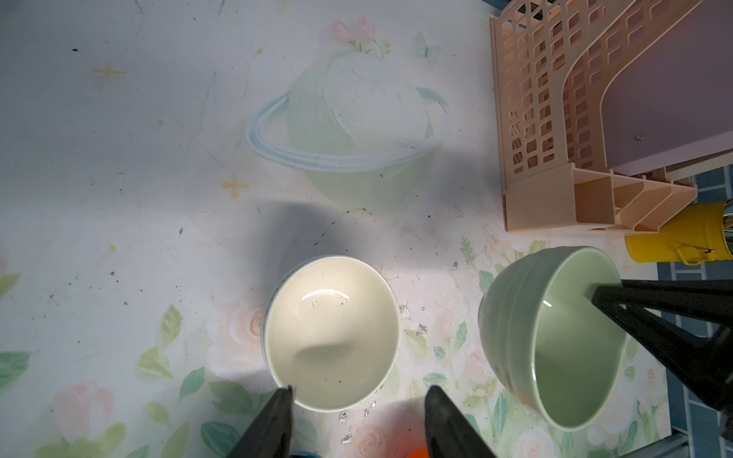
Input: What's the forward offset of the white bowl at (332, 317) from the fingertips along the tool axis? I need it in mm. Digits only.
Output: 149
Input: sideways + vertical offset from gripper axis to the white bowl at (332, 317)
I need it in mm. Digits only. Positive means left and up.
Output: [+28, -100]
